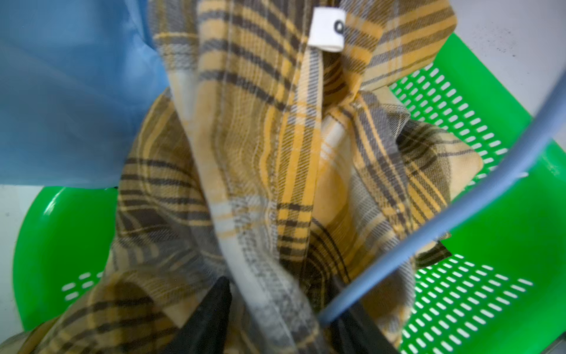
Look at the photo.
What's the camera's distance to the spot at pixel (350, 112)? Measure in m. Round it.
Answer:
Around 0.11 meters.
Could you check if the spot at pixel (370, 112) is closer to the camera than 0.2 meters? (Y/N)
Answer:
Y
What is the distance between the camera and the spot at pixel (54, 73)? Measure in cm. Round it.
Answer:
Somewhere near 9 centimeters.
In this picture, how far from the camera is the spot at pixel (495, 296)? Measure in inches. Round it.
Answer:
It's roughly 6 inches from the lens.
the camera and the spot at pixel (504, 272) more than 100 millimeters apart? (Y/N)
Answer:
Y
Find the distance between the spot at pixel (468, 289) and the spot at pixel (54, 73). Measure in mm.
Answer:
About 292 millimeters.
